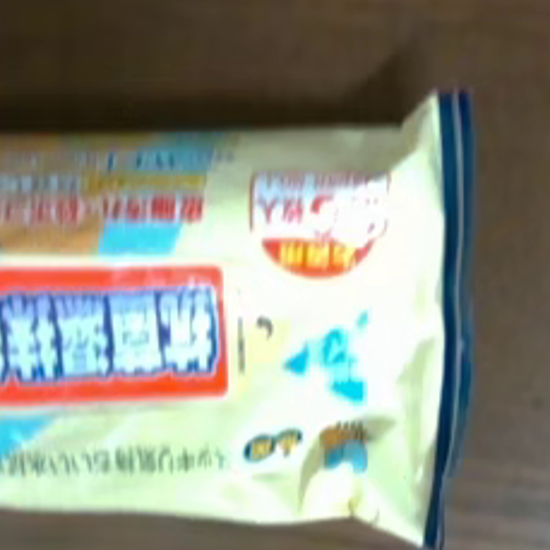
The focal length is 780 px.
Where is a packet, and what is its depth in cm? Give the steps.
Pixel: (133, 323)
Edges: (132, 135), (132, 512)
Apparent span = 512 - 135 = 377 px
True span ≈ 11.6 cm
Depth = focal length * true span / apparent span = 780 * 11.6 / 377 = 24.0 cm
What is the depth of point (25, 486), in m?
0.241
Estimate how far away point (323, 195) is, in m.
0.218
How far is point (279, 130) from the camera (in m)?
0.237
